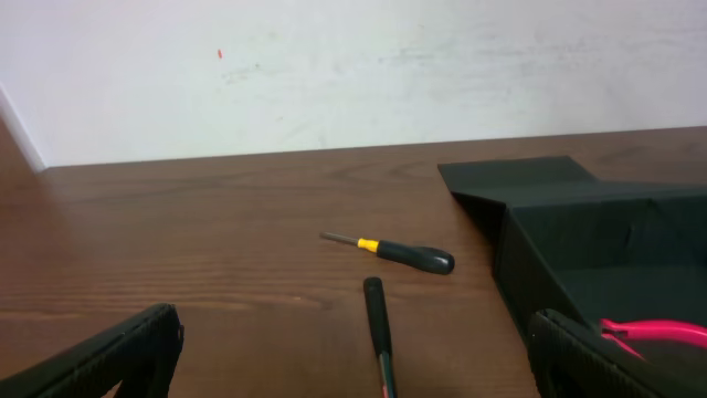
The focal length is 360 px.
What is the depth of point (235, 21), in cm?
51.6
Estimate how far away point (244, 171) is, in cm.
56.6
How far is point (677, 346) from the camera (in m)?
0.262
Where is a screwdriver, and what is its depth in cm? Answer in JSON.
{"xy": [428, 259], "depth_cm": 34.5}
